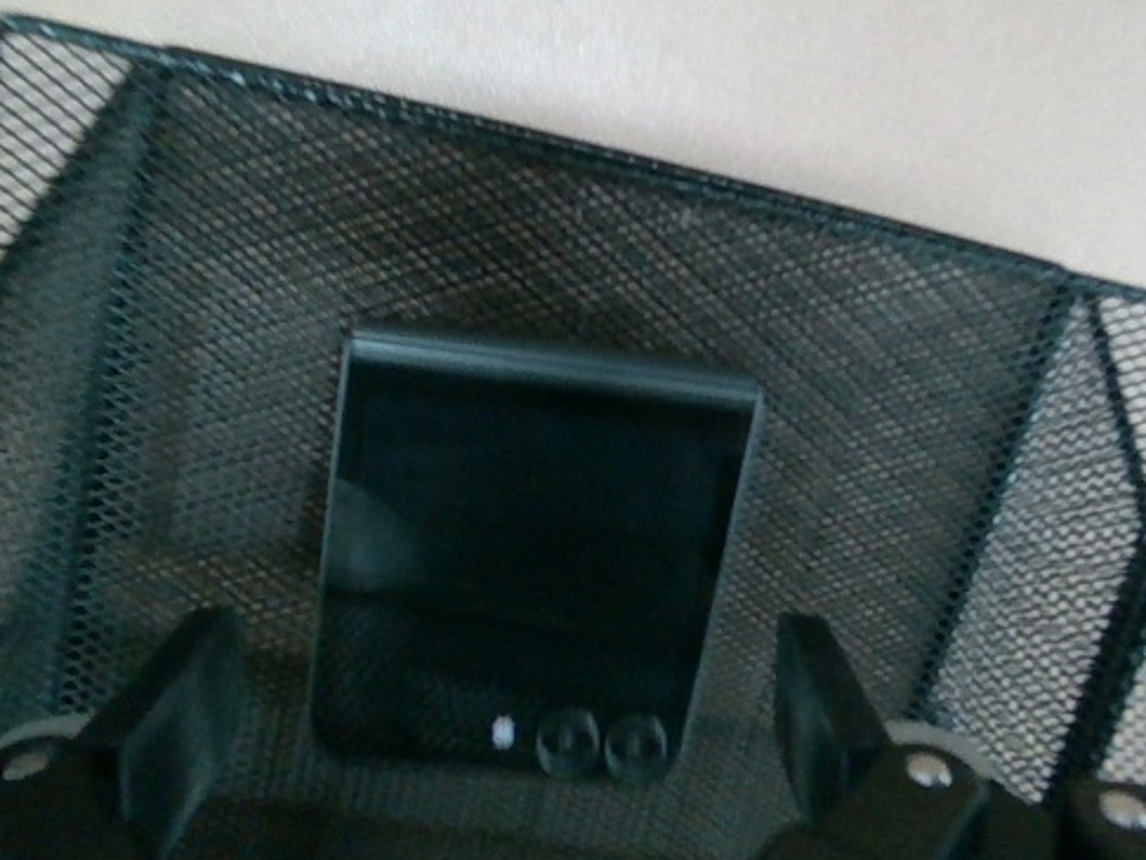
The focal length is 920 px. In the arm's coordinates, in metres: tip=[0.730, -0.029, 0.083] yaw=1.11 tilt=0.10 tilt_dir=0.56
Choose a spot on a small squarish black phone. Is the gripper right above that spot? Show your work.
Small squarish black phone: pixel (536, 536)
Spot straight below the gripper: (514, 600)
Error right in the picture: about 0.005 m
Error up in the picture: about 0.013 m
Picture right, in the arm's axes = (cos(yaw), sin(yaw)) = (cos(1.11), sin(1.11)) = (0.445, 0.896)
Picture up, in the arm's axes = (-sin(yaw), cos(yaw)) = (-0.896, 0.445)
Move = error right * picture right + error up * picture up = 0.005 * (0.445, 0.896) + 0.013 * (-0.896, 0.445) = (-0.009, 0.010) m
New position = tip + move = (0.730, -0.029) + (-0.009, 0.010) = (0.721, -0.019) m
Distance to move = sqrt((-0.009)^2 + 0.010^2) = 0.013 m
Lined up (within 0.02 m)? 0.013 < 0.02, so yes
